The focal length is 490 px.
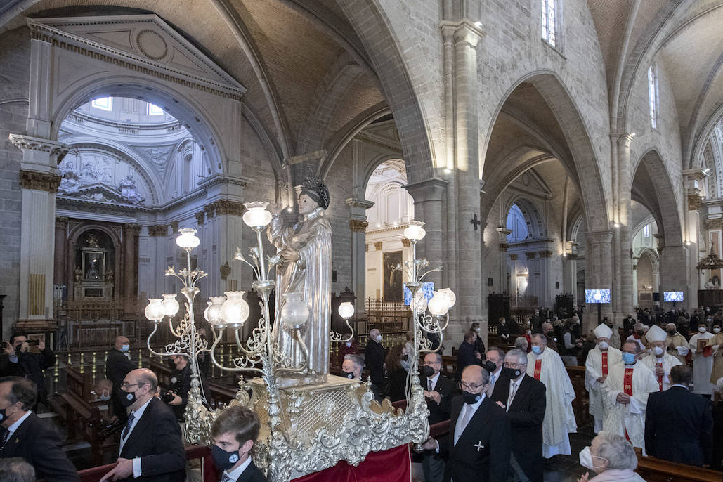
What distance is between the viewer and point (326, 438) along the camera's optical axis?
289 centimetres

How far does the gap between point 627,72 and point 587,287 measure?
320 inches

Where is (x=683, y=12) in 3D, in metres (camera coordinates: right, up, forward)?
(11.63, 8.21, 17.15)

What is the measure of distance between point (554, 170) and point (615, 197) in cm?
1192

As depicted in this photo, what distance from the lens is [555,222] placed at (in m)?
30.5

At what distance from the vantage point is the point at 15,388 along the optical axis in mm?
3039

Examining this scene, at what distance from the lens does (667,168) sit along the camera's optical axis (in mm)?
21953

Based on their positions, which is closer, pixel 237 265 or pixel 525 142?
pixel 237 265

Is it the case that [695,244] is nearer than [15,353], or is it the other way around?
[15,353]

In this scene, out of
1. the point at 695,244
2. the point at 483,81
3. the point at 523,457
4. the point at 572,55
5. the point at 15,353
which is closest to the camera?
the point at 523,457

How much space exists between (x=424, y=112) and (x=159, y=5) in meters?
9.94

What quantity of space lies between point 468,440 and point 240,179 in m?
15.5

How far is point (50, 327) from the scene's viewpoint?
13321 millimetres

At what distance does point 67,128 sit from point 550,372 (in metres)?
24.0

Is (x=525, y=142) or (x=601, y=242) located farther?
(x=525, y=142)

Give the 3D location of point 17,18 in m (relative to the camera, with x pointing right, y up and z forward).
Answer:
(-8.91, 5.77, 13.97)

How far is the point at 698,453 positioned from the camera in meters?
3.83

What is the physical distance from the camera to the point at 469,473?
308cm

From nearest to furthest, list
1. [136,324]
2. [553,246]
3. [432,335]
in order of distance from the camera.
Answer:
[432,335]
[136,324]
[553,246]

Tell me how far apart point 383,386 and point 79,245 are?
2234 centimetres

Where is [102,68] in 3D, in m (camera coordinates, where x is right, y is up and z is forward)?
(-7.42, 4.94, 15.13)

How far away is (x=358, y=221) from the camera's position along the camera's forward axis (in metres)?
20.7

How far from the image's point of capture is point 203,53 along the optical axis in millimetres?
17181
